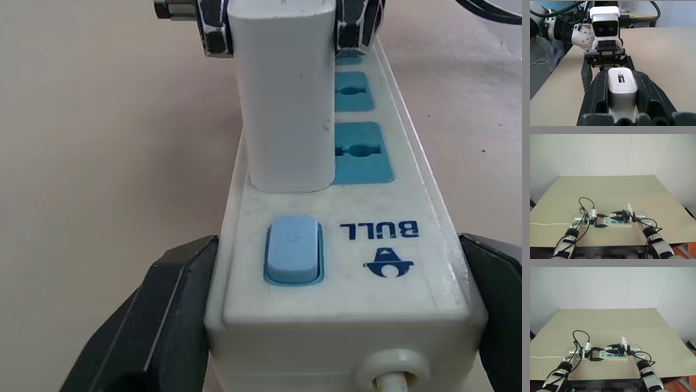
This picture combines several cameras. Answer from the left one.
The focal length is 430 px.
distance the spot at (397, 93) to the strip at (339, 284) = 0.09 metres.
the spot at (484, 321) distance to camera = 0.08 metres.
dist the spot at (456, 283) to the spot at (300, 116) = 0.05 metres.
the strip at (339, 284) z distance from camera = 0.09 metres.
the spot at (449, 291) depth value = 0.08 metres.
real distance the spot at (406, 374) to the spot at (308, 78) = 0.07 metres.
